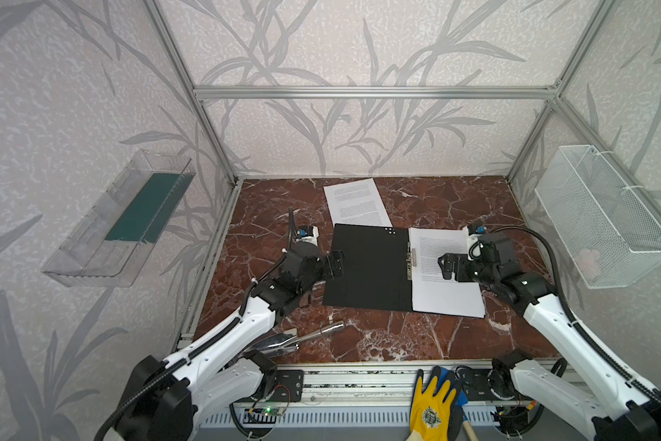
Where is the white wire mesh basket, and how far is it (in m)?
(610, 246), 0.772 m
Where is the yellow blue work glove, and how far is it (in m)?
(438, 403), 0.711 m
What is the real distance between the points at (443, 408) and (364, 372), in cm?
21.1
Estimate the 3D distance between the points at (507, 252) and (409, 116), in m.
0.637
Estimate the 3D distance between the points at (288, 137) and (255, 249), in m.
0.435
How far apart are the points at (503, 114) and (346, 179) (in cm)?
64.1
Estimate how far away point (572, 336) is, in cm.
47.5
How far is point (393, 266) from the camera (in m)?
0.969
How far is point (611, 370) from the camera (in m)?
0.431
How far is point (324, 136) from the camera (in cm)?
112.5
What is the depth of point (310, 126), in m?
1.086
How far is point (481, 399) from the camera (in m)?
0.734
